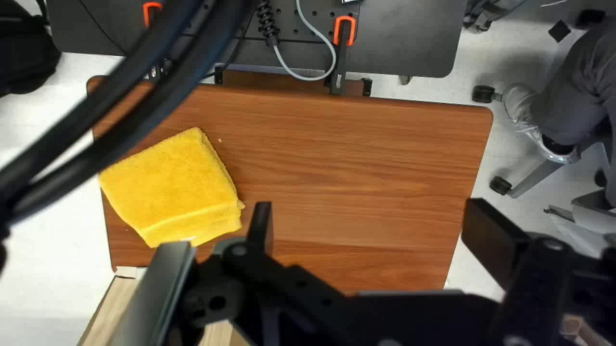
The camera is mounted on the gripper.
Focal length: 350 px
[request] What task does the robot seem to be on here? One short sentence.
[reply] It looks like a cloth handling task, possibly folding, though a single frame can't confirm which.
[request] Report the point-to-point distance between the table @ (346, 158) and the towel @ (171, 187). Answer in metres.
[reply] 0.265
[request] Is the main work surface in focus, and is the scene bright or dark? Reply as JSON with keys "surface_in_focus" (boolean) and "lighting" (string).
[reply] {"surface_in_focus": true, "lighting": "bright"}
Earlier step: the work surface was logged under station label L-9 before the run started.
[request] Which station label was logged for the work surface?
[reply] The work surface was logged under station label L-9.
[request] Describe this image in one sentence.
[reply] A wrist-style camera looks down past dark gripper parts and black cables at a brown wood-grain tabletop with a folded yellow cloth on its left side, and a seated person's leg is partly visible at the right.
